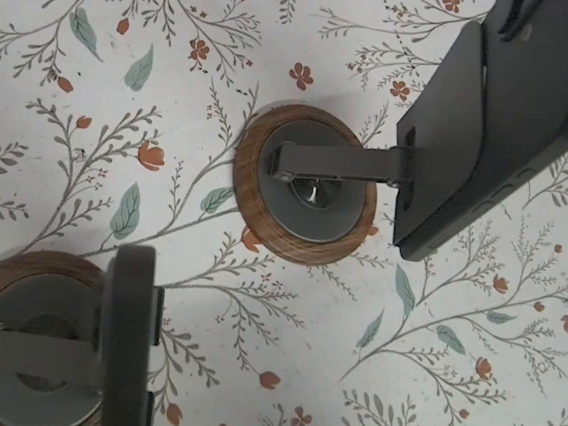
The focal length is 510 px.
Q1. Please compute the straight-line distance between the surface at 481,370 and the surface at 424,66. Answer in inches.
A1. Roughly 7.5 in.

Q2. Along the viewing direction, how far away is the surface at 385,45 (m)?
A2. Approximately 0.381 m.

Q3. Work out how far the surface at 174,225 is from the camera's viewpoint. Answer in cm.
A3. Maybe 28.1 cm.

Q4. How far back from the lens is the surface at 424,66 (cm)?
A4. 39.3 cm, roughly.

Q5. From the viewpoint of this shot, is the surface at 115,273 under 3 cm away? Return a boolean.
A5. false

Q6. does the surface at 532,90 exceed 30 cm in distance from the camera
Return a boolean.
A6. false

